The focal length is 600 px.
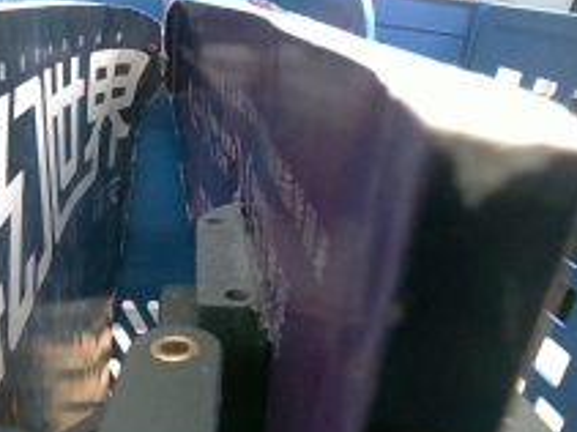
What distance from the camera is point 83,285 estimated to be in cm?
16.9

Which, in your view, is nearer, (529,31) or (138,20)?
(138,20)

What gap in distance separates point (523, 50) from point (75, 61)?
0.153 meters

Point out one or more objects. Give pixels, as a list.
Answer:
- dark magazine (337,250)

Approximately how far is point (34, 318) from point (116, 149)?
92 mm

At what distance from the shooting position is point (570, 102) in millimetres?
197

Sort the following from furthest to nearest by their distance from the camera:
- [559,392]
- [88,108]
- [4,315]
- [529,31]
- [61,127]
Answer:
[529,31] → [559,392] → [88,108] → [61,127] → [4,315]

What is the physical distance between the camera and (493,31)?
9.13 inches

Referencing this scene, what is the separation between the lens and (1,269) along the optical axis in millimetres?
92

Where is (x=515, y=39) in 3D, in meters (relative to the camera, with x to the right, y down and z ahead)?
(0.079, -0.062, 0.221)

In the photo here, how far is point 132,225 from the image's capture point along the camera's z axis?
233mm

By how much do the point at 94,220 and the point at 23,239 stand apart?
0.077m

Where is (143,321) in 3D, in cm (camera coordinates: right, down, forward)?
(-6.3, 4.6, 25.2)

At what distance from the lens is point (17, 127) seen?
0.320 ft

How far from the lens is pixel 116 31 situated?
172 millimetres

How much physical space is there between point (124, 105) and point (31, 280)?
9.4 cm

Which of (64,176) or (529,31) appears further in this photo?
(529,31)

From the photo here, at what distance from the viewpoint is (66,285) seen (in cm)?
14.6
